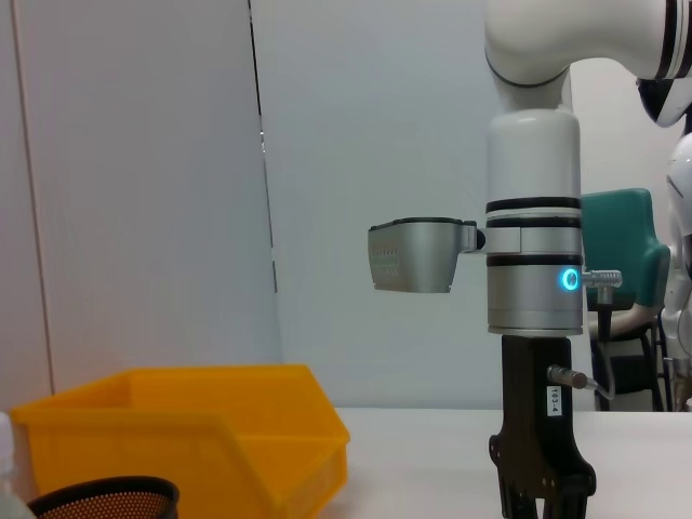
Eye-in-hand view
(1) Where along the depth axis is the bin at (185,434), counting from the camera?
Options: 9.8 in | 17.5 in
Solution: 17.5 in
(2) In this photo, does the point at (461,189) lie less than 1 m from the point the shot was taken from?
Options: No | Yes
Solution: Yes
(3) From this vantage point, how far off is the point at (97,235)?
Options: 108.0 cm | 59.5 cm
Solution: 59.5 cm
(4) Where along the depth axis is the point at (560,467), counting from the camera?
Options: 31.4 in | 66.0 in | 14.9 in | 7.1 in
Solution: 14.9 in
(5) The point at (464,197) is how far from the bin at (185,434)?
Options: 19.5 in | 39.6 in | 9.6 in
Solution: 19.5 in
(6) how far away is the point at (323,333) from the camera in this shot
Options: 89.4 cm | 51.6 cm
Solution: 89.4 cm
